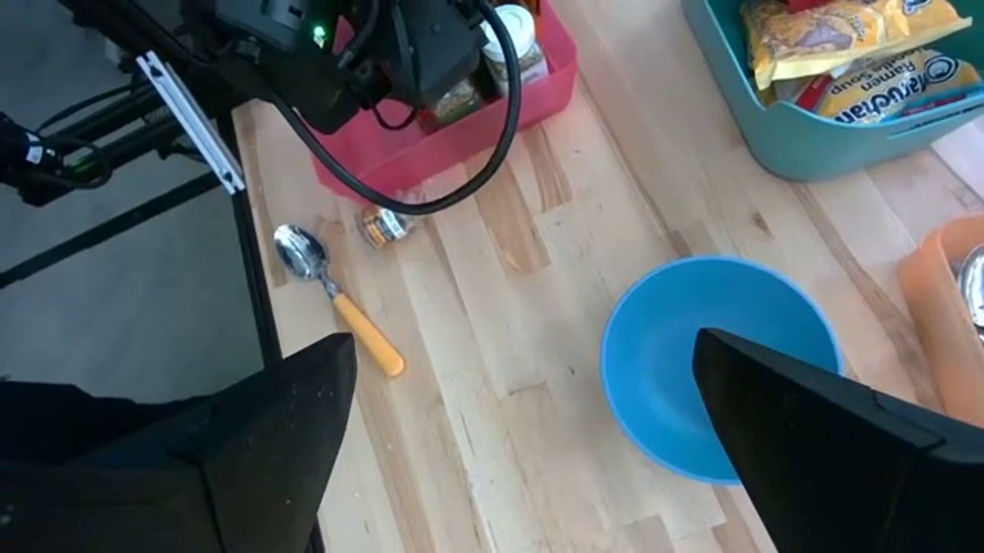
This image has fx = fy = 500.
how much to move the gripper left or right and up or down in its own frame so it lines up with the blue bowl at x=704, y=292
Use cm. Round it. Right by 15cm, then down by 9cm.
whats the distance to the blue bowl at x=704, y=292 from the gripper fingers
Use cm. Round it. 31cm.
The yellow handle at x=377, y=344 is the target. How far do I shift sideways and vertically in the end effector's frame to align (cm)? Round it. Left by 11cm, then down by 17cm.
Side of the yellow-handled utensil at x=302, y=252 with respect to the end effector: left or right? Left.
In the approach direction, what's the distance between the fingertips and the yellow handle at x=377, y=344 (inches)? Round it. 12in.
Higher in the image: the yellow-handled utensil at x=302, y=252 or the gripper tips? The yellow-handled utensil at x=302, y=252.
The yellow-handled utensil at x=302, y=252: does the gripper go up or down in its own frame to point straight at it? Down.
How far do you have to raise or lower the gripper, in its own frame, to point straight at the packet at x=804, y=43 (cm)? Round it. Up by 9cm.
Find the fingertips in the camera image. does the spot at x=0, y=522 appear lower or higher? Lower.
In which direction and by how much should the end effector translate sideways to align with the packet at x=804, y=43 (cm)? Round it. Right by 22cm.
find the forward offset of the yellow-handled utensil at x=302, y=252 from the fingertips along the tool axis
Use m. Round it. 0.37m.
